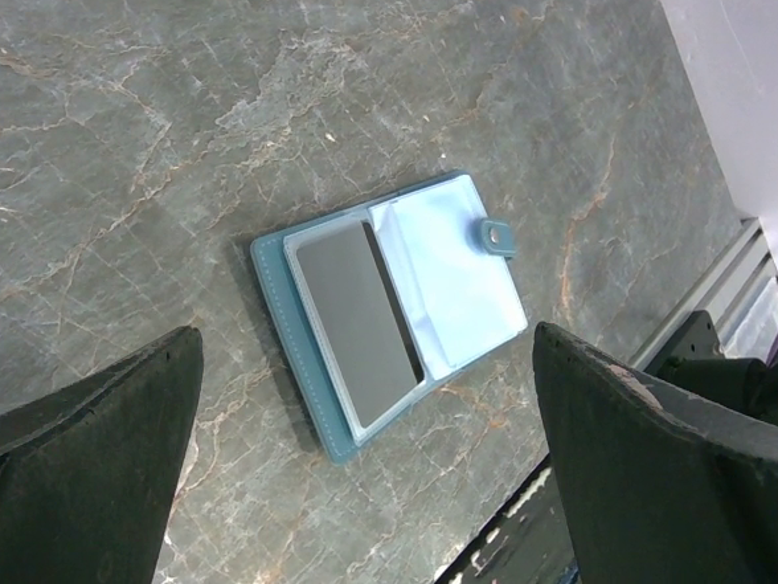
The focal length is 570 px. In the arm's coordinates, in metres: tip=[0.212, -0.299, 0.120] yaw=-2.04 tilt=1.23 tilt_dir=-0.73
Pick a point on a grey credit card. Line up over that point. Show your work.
Grey credit card: pixel (353, 299)
Going straight down, the gripper lands at: (211, 369)
Gap right in the image ≈ 0.061 m
Gap up in the image ≈ 0.034 m
Image right, in the arm's axes = (cos(yaw), sin(yaw)) = (cos(-2.04), sin(-2.04)) = (-0.452, -0.892)
Image up, in the arm's axes = (-sin(yaw), cos(yaw)) = (0.892, -0.452)
Move = gap right · image right + gap up · image up = 0.061 · (-0.452, -0.892) + 0.034 · (0.892, -0.452) = (0.003, -0.070) m
New position = tip + move = (0.212, -0.299) + (0.003, -0.070) = (0.215, -0.369) m
Distance to move = √(0.003² + (-0.070)²) = 0.070 m
Lined up before the move (within 0.02 m)? 0.070 ≥ 0.02, so no
